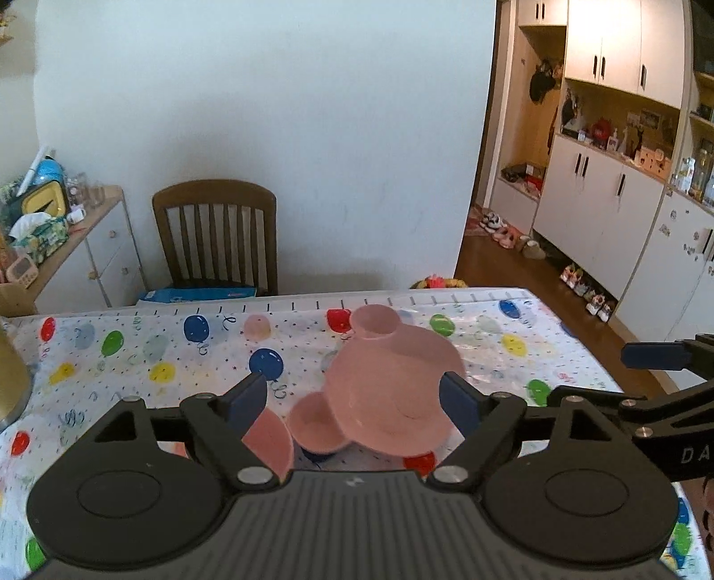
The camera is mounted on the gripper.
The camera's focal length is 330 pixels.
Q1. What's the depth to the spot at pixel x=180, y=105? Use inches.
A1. The spot at pixel x=180, y=105 sits about 32in away.

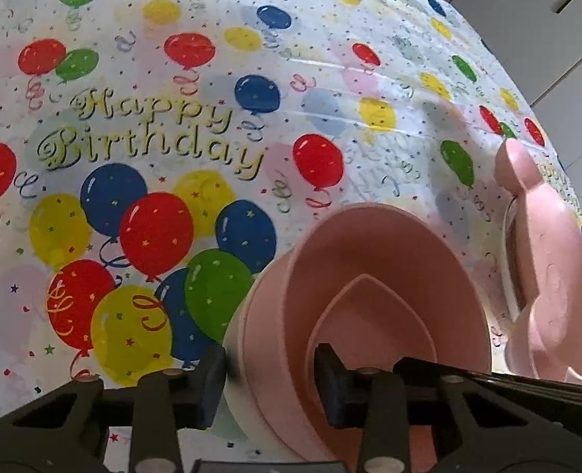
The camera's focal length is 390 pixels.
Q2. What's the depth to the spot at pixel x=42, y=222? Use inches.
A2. The spot at pixel x=42, y=222 sits about 8in away.

